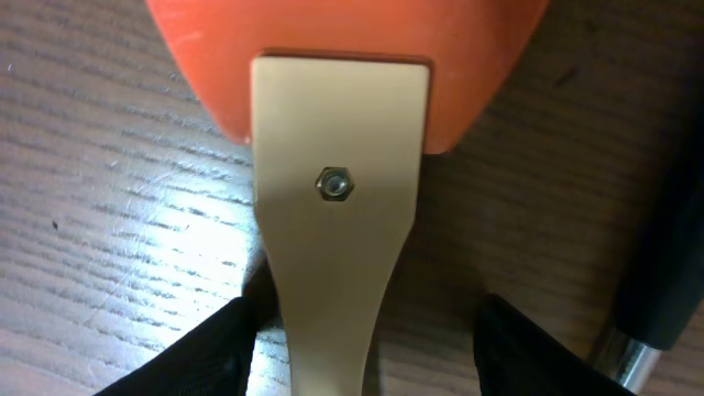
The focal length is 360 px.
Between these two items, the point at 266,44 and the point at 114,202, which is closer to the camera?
the point at 266,44

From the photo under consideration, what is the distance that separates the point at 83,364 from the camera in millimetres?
103

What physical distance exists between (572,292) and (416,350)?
0.151 ft

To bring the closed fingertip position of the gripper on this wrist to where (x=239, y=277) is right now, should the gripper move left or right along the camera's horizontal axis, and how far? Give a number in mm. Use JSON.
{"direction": "left", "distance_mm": 29}

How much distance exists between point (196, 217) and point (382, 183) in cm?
5.1

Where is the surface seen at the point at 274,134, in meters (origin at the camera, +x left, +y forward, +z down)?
(0.015, 0.070, -0.012)

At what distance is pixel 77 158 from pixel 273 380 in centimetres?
8.0

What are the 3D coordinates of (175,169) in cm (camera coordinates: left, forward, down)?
(4.3, 8.9, -0.7)

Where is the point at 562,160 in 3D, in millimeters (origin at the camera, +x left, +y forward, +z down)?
(-54, 89, -9)

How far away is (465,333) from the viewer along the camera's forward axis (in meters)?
0.100

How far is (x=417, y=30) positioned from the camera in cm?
6.6

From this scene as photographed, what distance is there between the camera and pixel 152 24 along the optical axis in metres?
0.081

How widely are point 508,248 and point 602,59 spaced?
50 mm

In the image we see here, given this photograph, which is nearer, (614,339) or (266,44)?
(266,44)

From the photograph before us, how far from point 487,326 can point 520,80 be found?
61mm

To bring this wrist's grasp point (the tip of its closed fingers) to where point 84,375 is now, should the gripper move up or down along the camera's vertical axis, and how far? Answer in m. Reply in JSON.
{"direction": "down", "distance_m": 0.018}

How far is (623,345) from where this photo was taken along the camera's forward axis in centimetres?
9.3

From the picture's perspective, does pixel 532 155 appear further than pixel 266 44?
Yes

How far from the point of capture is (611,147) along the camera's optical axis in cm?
8.8

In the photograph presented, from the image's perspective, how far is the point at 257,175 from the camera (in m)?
0.072

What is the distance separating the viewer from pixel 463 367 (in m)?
0.103

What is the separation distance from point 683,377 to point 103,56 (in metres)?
0.179

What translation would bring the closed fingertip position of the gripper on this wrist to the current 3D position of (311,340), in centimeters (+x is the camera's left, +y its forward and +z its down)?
(0.8, -1.2, -0.1)

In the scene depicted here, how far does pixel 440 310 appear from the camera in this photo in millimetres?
99

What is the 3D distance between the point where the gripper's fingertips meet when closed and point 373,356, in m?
0.015
